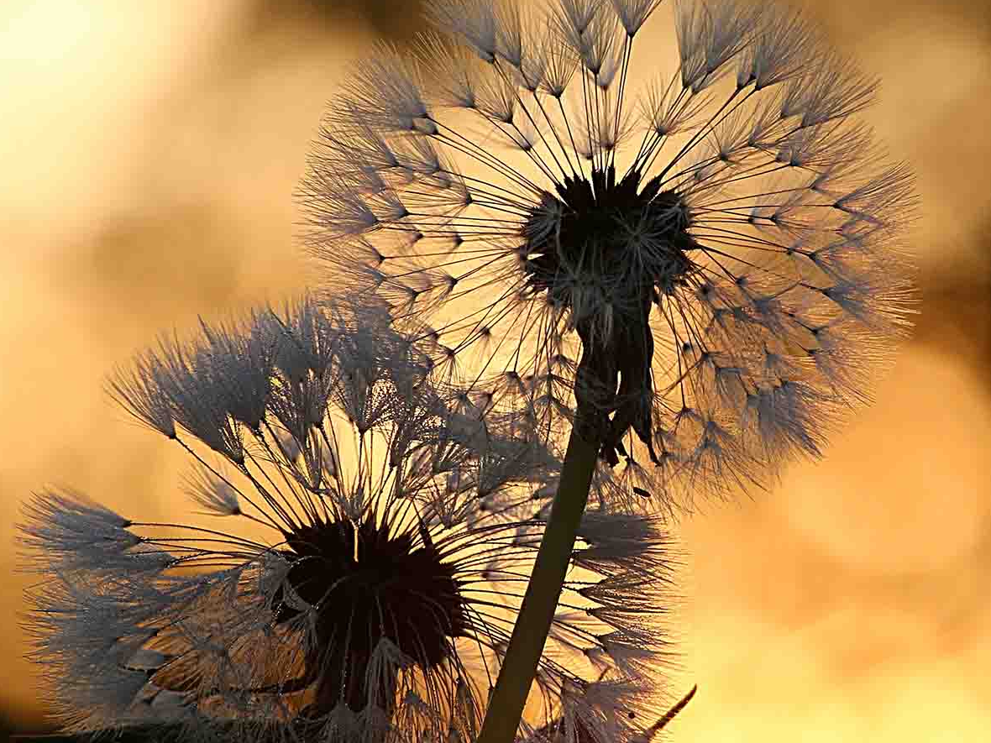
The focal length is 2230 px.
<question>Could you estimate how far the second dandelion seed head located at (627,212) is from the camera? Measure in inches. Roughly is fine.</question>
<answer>6 in</answer>
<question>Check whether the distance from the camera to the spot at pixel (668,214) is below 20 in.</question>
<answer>yes</answer>
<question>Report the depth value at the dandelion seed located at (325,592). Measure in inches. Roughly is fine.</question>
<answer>6 in</answer>
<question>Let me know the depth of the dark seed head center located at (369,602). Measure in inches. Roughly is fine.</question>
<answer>6 in</answer>
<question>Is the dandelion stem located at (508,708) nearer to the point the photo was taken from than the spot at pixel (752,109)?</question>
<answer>yes</answer>
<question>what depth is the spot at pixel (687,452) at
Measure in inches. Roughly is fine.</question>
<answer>6 in</answer>
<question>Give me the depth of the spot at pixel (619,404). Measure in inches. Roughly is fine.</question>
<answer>6 in</answer>
